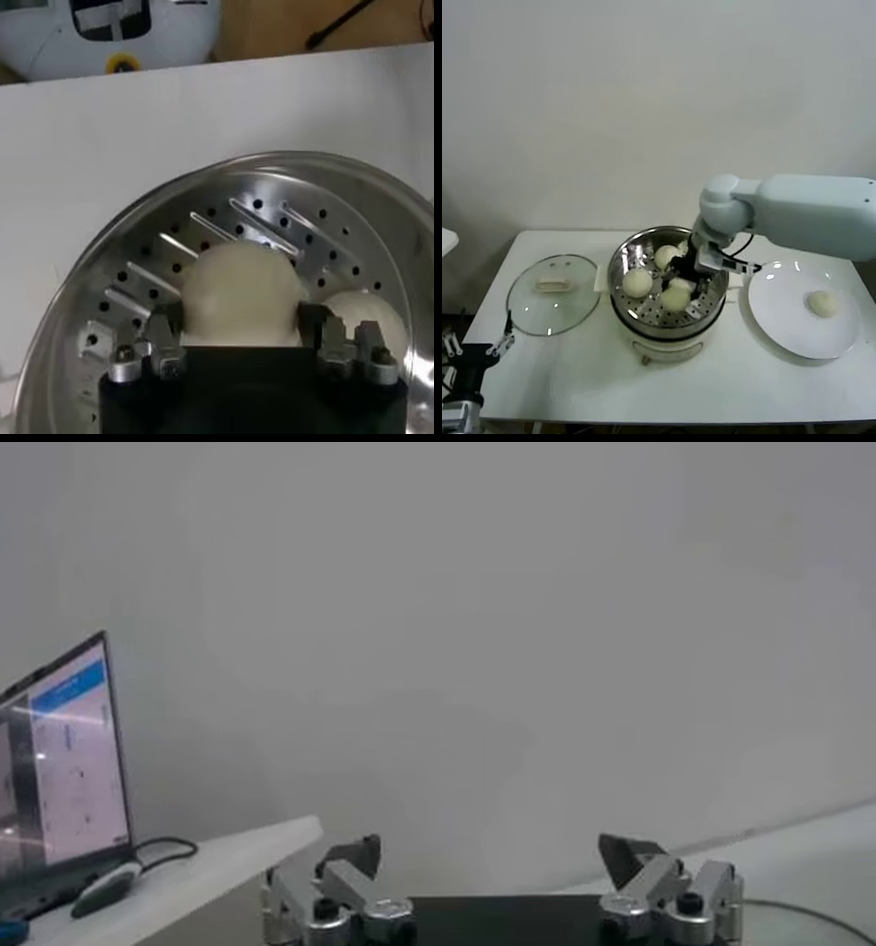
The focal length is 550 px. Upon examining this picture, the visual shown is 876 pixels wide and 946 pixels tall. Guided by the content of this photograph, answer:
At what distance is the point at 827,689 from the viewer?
57.8 centimetres

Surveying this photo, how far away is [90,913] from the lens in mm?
404

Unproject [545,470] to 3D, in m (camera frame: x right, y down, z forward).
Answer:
(0.126, -0.256, 0.636)

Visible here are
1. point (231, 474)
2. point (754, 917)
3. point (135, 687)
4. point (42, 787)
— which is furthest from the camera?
point (135, 687)

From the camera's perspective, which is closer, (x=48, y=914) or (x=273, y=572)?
(x=48, y=914)

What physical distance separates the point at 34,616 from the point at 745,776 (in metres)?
1.008

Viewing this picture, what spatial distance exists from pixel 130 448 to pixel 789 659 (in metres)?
0.888

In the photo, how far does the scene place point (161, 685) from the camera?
79.3cm

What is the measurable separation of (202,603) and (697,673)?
64.3 cm

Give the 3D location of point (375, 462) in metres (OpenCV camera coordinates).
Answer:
(-0.075, -0.284, 0.689)

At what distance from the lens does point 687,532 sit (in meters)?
0.602

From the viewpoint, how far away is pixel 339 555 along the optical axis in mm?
709

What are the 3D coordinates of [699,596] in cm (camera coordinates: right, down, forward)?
(29.4, -10.9, 60.4)

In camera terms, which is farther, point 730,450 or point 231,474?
point 231,474

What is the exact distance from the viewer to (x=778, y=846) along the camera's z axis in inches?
21.96

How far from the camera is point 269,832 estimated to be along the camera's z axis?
19.61 inches

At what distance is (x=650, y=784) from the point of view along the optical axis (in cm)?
63.4

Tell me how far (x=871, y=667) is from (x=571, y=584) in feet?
1.098

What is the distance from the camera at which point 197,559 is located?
0.766m

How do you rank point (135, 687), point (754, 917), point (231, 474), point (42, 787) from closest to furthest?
point (754, 917)
point (42, 787)
point (231, 474)
point (135, 687)

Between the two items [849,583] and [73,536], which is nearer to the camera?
[849,583]

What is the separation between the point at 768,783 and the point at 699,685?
0.136 m

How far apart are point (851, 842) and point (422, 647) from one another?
50.4cm
